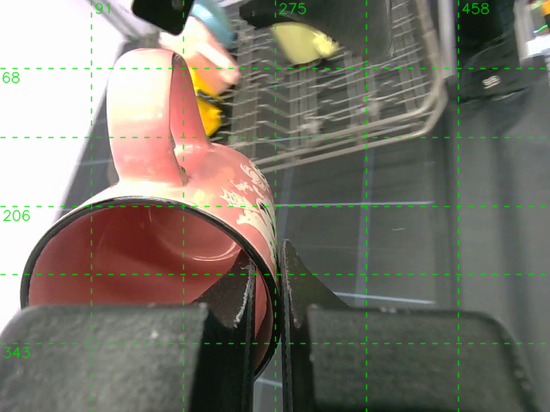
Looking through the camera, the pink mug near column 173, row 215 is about 172 mm away.
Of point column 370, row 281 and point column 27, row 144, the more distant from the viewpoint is point column 27, row 144.
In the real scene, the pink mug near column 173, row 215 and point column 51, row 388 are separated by 146 mm, point to point.
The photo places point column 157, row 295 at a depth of 162 mm.
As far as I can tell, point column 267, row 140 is 499 mm from the camera.
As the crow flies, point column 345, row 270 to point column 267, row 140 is 226 mm.
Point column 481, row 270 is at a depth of 322 mm.
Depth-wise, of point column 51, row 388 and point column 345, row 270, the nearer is point column 51, row 388.
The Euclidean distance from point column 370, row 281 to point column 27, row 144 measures 686 mm.
